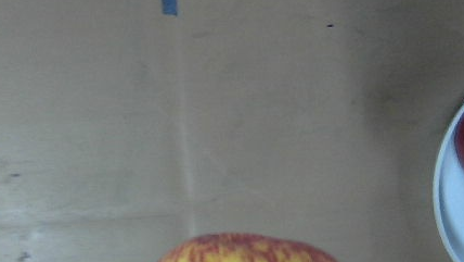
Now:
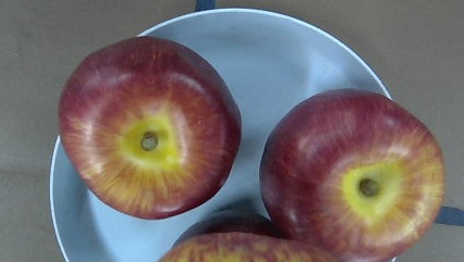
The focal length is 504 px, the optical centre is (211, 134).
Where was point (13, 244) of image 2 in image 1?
[391, 250]
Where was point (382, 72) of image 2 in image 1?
out of view
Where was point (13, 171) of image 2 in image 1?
[386, 196]
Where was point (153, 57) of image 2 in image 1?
out of view
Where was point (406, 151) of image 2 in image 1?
out of view
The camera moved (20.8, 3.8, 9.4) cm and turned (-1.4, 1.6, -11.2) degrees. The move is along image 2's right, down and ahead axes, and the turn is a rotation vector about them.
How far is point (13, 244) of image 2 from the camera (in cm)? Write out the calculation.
Match in image 1: (391, 250)
Lens distortion: small
Corrected for the turn = (391, 250) rotated by (1.4, -1.6, 11.2) degrees = (350, 267)
Disparity in x = 350 - 13 = 337 px
Pixels from centre = 350 - 211 = 139 px
Depth = (focal length * move right - pixels from centre * move ahead) / disparity = (504 * 20.8 - 139 * 9.4) / 337 = (10483.2 - 1306.6) / 337 = 9176.6 / 337 = 27.2 cm
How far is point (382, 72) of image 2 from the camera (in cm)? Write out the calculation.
Match in image 1: out of view, so can't triangulate
Estimated depth: about 26.0 cm
